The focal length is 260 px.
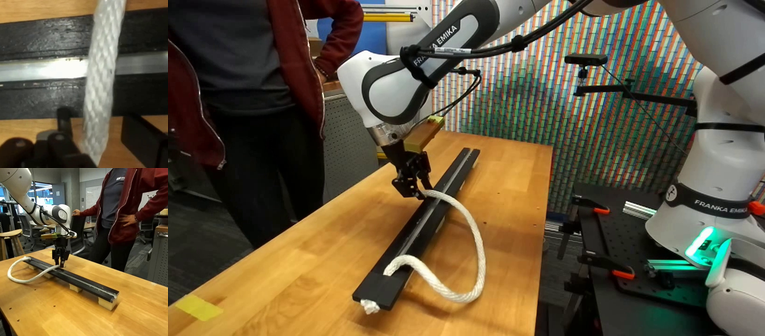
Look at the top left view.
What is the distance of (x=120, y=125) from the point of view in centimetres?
22.6

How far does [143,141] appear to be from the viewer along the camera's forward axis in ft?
0.462

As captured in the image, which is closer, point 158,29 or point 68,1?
point 158,29

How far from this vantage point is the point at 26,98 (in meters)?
0.173

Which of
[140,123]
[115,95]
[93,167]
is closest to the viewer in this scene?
[93,167]

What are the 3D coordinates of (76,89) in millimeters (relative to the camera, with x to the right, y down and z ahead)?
(-5, 3, 171)

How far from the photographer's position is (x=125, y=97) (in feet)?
0.556

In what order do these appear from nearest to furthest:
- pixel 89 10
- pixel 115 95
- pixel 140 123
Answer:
pixel 140 123
pixel 115 95
pixel 89 10

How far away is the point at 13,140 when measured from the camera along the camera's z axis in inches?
4.55

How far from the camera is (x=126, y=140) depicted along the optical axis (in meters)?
0.169

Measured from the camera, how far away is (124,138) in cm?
17.6

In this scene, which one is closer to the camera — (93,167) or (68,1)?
(93,167)

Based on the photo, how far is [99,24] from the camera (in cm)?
15.9

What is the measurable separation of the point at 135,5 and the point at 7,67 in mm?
122

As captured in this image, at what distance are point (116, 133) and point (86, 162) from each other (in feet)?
0.430

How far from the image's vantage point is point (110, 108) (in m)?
0.160

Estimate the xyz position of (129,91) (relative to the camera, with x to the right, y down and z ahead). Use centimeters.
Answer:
(2.9, 0.5, 17.0)

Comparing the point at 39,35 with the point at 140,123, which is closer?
the point at 140,123

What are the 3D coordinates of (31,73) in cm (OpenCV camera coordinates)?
(-3.6, -0.7, 17.3)

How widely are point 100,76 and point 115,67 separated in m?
0.012

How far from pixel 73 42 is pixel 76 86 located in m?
0.030

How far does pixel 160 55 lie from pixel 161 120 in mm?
73

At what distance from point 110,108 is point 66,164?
0.070m
